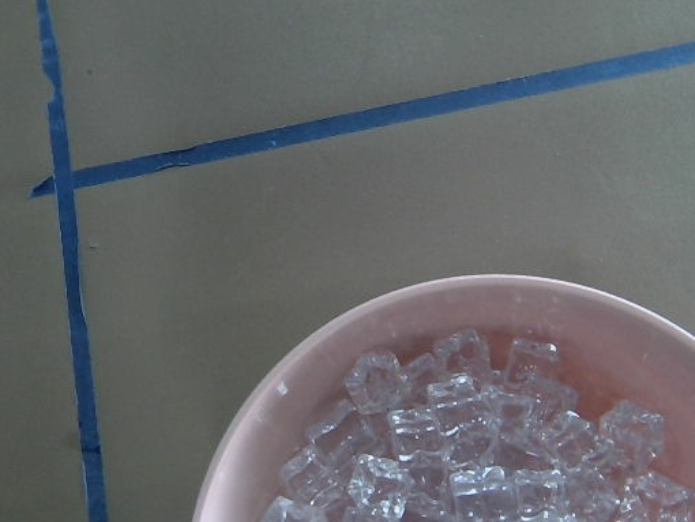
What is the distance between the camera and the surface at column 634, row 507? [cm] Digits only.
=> 24.8
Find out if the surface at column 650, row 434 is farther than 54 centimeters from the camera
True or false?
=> False
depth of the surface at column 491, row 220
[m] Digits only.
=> 0.311
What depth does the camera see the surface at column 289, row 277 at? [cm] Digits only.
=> 31.6
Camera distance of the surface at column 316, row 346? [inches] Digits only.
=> 8.3
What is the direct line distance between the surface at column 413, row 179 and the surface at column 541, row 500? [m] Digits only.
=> 0.159
